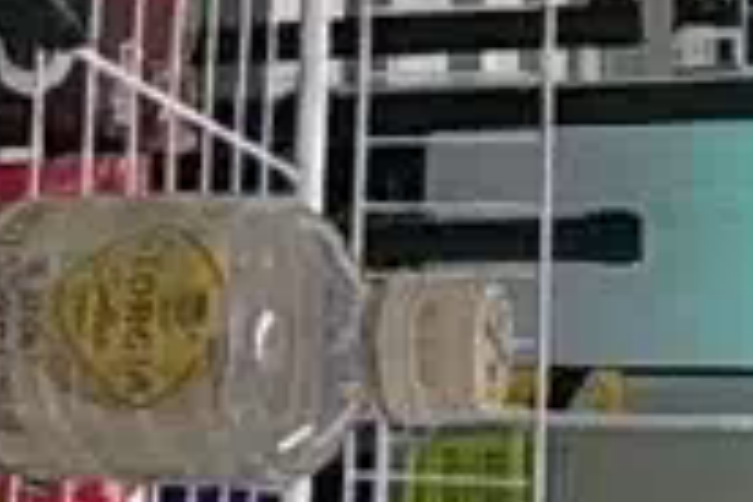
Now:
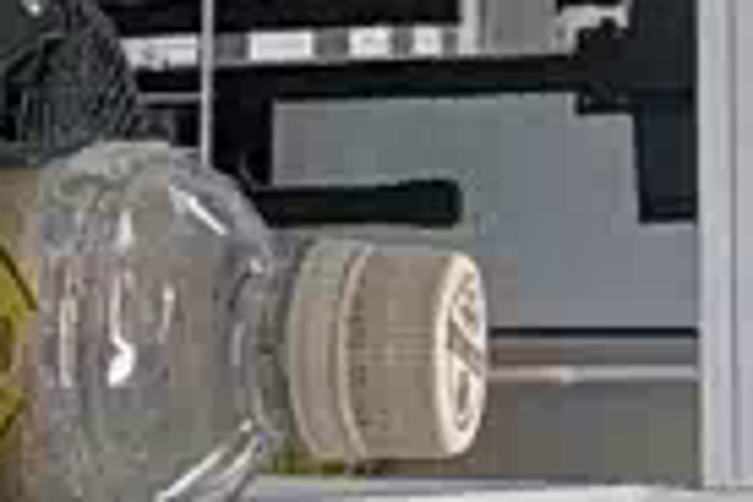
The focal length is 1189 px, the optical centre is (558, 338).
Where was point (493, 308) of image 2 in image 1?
[655, 347]
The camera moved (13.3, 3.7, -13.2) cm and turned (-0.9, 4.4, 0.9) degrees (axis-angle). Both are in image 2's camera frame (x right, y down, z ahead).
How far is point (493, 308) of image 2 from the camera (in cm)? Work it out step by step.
In image 1: (655, 347)
Lens distortion: small
Corrected for the turn = (655, 347) rotated by (0.9, -4.4, -0.9) degrees = (563, 328)
Shift in x = 563 - 493 = 70 px
Pixels from centre = 563 - 558 = 5 px
Depth = (focal length * move right - pixels from centre * move ahead) / shift = (1189 * 13.3 - 5 * (-13.2)) / 70 = (15813.7 - (-66)) / 70 = 15879.7 / 70 = 226.9 cm
